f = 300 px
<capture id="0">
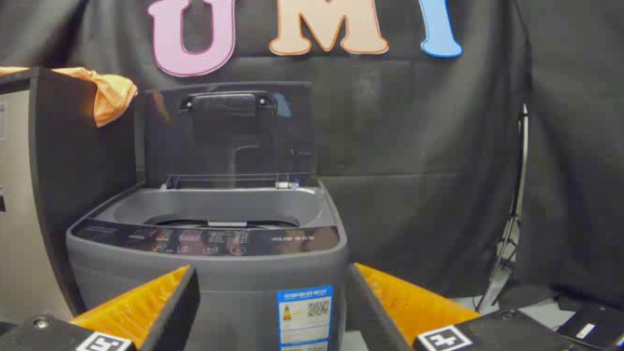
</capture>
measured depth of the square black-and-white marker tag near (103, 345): 0.061 meters
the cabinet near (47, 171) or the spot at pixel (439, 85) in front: the cabinet near (47, 171)
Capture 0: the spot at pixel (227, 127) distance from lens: 0.572 meters
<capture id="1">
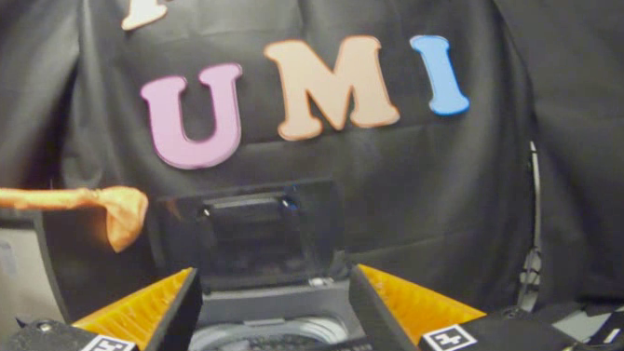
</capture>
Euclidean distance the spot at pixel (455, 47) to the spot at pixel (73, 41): 1.314 meters
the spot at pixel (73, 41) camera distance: 0.717 meters
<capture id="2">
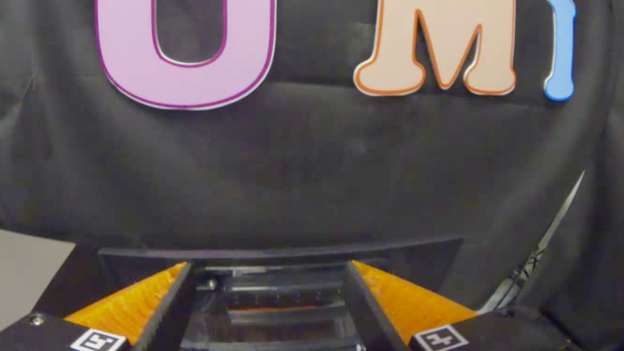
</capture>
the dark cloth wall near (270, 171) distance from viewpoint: 0.471 meters
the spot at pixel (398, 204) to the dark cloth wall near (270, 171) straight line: 0.245 meters
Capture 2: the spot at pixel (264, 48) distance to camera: 0.355 meters
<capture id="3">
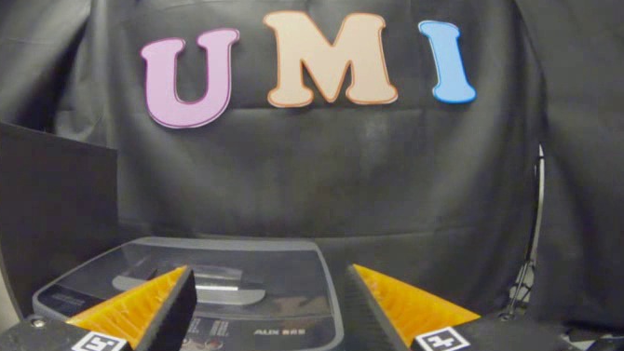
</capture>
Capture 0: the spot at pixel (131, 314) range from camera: 0.093 meters
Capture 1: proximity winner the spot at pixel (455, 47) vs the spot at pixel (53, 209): the spot at pixel (53, 209)
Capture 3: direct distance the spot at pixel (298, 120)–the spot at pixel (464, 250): 0.601 meters
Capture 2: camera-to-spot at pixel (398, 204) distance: 0.546 meters
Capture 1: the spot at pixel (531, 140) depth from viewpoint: 0.864 meters
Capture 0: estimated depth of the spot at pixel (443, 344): 0.072 meters
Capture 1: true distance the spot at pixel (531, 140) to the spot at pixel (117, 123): 1.346 meters
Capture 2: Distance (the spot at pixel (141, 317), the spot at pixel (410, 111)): 0.447 meters
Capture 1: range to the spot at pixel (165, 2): 0.759 meters
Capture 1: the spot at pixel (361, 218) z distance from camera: 0.816 meters
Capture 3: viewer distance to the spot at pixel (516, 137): 0.753 meters
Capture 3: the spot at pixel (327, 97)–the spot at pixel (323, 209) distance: 0.314 meters
